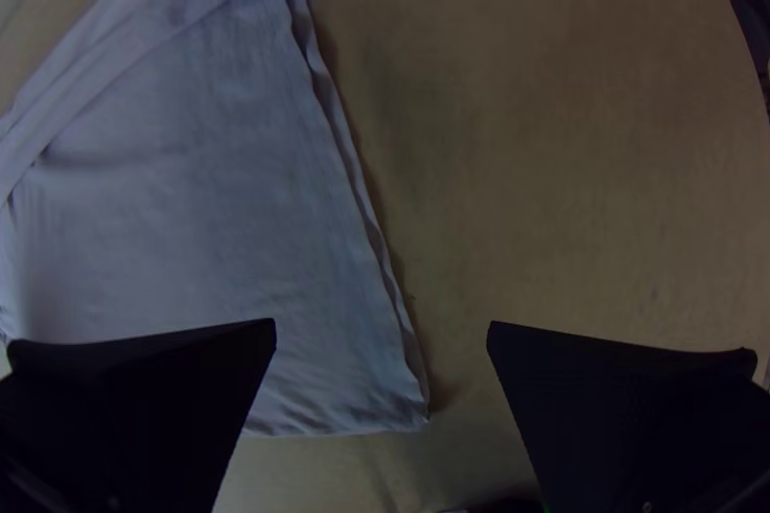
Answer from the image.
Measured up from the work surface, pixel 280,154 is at 0 cm.
